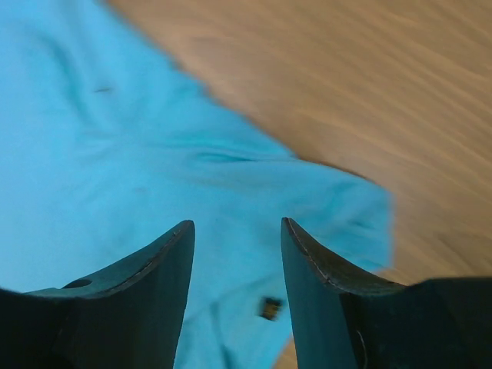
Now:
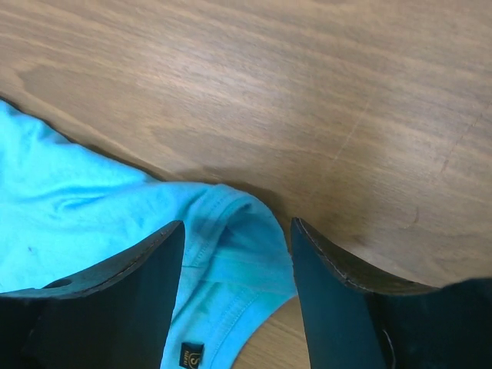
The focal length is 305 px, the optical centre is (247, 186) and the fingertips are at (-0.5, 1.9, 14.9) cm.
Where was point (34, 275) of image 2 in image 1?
[138, 216]
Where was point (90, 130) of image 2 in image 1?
[247, 102]
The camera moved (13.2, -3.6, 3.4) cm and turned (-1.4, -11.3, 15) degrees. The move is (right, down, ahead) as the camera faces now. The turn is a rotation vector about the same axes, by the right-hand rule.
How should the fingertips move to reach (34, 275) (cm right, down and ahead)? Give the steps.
Same point in image 1: (138, 216)
Lens distortion: small
Corrected for the turn = (138, 216) rotated by (1.4, 11.3, -15) degrees = (211, 226)
Shift in x = 211 - 34 = 177 px
Pixels from centre = 211 - 247 = -36 px
Depth = (focal length * move right - pixels from centre * move ahead) / shift = (305 * 13.2 - (-36) * 3.4) / 177 = (4026 - (-122.4)) / 177 = 4148.4 / 177 = 23.4 cm
Right of the camera: about -16.6 cm
Down from the camera: about 6.9 cm
Offset = (right, down, depth) - fingertips = (-16.6, 6.9, 23.4) - (-0.5, 1.9, 14.9) = (-16.1, 5.0, 8.5) cm
Would closing now pinch that exact spot? no
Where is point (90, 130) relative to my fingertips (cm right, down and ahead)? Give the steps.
Same point in image 1: (247, 102)
Lens distortion: small
Corrected for the turn = (247, 102) rotated by (1.4, 11.3, -15) degrees = (284, 88)
Shift in x = 284 - 90 = 194 px
Pixels from centre = 284 - 247 = 37 px
Depth = (focal length * move right - pixels from centre * move ahead) / shift = (305 * 13.2 - 37 * 3.4) / 194 = (4026 - 125.8) / 194 = 3900.2 / 194 = 20.1 cm
Right of the camera: about -10.5 cm
Down from the camera: about -3.8 cm
Offset = (right, down, depth) - fingertips = (-10.5, -3.8, 20.1) - (-0.5, 1.9, 14.9) = (-10.0, -5.7, 5.2) cm
Would closing now pinch that exact spot? no
